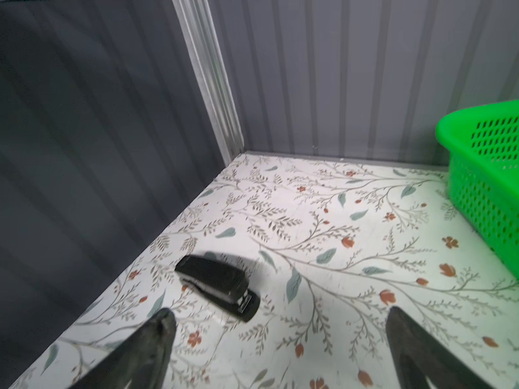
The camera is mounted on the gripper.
The lateral correction needed for the black stapler is to the left.
The forward offset of the black stapler from the gripper's fingertips along the tool axis is 3.4 inches.
